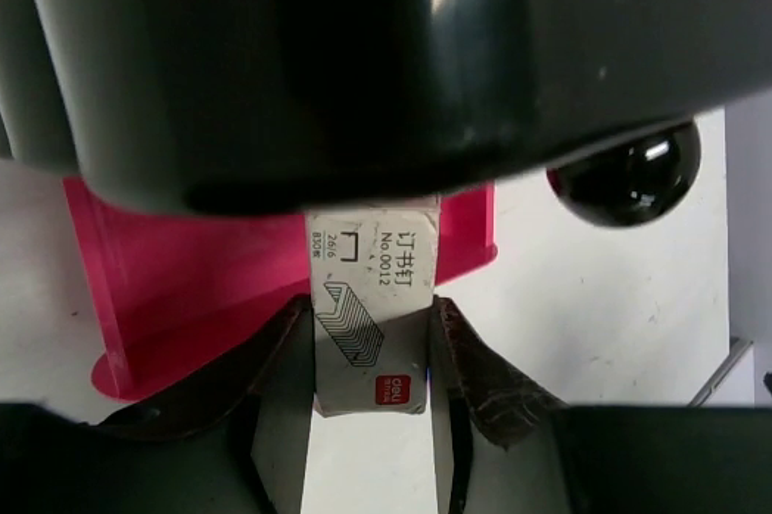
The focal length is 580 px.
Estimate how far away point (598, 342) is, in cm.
42.8
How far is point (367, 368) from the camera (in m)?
0.14
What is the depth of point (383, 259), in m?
0.13
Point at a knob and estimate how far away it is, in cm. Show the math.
Position in the image: (626, 186)
Edge pixels: (567, 206), (698, 160)
Size in pixels = sqrt((698 - 567)^2 + (206 - 160)^2) = 139 px
Physical size: about 2.8 cm
Distance from the camera = focal length * physical size / size in pixels = 580 * 2.8 / 139 = 11.7 cm
